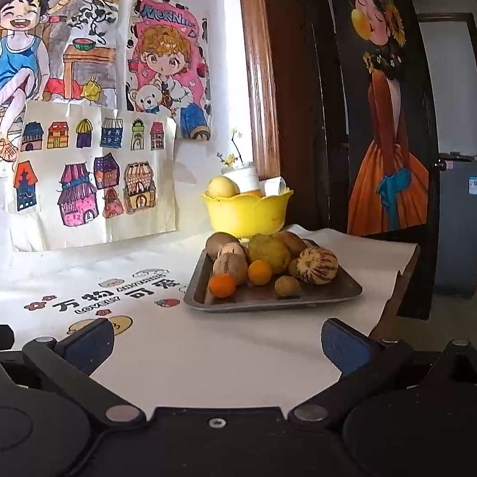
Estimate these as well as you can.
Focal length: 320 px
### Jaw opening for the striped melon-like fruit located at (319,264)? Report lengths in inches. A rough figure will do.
2 inches.

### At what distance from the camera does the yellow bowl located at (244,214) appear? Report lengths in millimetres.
653 millimetres.

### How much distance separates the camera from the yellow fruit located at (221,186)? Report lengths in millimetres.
643 millimetres.

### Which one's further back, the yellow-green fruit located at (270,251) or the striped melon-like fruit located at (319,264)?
The yellow-green fruit.

